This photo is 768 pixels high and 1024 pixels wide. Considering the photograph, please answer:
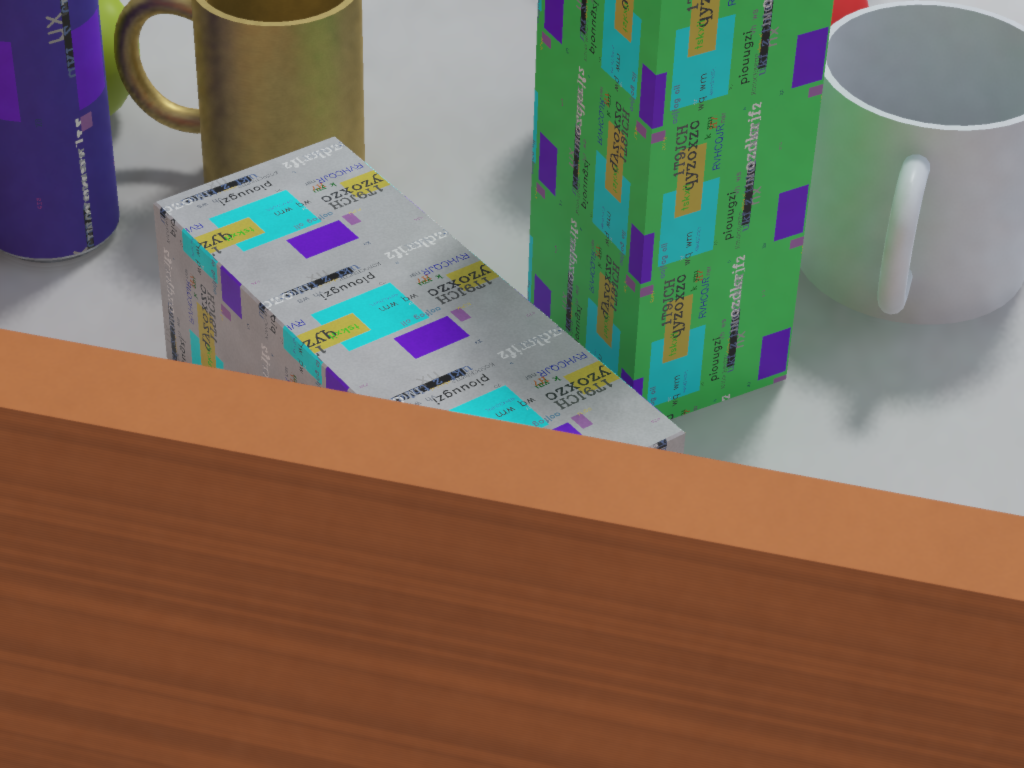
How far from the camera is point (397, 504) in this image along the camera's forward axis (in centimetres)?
39.1

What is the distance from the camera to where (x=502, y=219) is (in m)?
0.940

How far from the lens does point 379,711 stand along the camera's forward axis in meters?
0.424

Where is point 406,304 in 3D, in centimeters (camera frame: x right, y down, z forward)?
(-3.5, -2.6, 78.0)

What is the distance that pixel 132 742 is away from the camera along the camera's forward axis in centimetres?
44.8

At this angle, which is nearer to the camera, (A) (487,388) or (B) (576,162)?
(A) (487,388)

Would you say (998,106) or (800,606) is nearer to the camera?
(800,606)

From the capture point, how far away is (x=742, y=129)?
0.778 metres

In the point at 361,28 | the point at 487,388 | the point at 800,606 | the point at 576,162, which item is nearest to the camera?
the point at 800,606

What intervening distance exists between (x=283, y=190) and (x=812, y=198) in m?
0.206

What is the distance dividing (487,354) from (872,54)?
24.5 centimetres

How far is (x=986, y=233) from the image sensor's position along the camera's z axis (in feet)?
2.859

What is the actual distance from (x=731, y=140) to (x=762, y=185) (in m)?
0.027

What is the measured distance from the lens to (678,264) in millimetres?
801

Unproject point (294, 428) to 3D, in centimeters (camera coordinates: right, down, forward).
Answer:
(-3.7, 0.8, 39.8)

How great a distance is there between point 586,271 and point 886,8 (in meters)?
0.173

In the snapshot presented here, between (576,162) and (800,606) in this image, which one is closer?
(800,606)

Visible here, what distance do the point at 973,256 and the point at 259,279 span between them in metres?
0.271

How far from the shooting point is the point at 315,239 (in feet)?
2.647

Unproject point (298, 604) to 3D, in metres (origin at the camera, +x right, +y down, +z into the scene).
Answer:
(-0.037, 0.039, 0.412)

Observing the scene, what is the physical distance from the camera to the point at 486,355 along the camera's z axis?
760mm

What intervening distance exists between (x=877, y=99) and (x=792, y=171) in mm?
144

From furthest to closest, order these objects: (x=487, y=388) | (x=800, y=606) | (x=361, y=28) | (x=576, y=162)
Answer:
1. (x=361, y=28)
2. (x=576, y=162)
3. (x=487, y=388)
4. (x=800, y=606)
